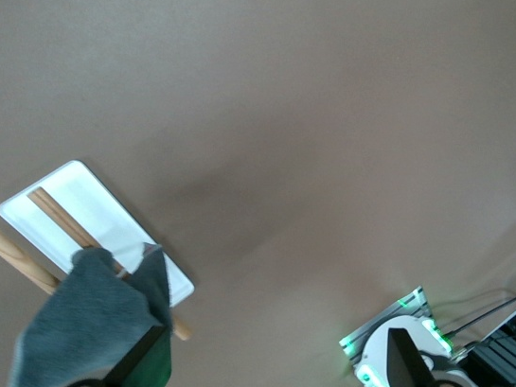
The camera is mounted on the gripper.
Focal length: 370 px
(1) Starting from the current fingertip position, how should the arm move in the gripper frame to reach the rods seen at x=65, y=220, in cm?
Solution: Left: 22.7cm, up: 1.8cm, forward: 20.0cm
